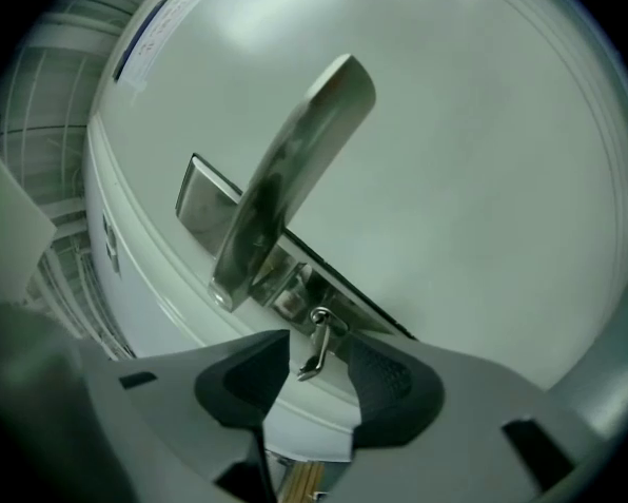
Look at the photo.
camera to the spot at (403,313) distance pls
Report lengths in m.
Looks like 0.115 m.
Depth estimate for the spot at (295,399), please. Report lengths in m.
It's roughly 0.185 m from the lens.
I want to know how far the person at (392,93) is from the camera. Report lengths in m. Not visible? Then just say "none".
none
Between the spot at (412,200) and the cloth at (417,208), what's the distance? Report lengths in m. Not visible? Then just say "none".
none
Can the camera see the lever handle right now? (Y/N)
Y
